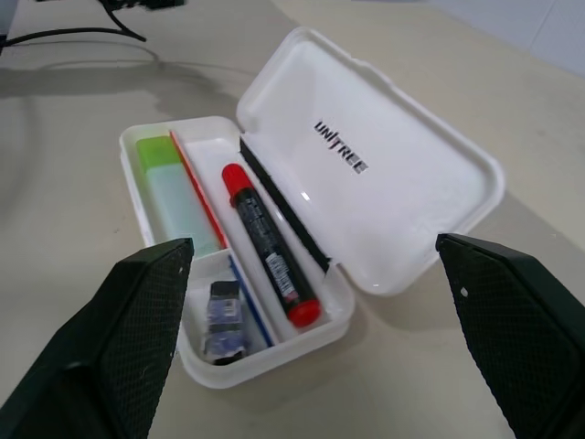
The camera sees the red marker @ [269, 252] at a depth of 21 cm.
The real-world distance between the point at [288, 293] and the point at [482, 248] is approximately 12 cm.
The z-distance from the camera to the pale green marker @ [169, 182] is 25 cm.
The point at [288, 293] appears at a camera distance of 19 cm.
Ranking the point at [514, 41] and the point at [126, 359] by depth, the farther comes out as the point at [514, 41].
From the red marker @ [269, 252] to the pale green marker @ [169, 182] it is 9 cm.
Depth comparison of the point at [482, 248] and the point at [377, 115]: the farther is the point at [377, 115].
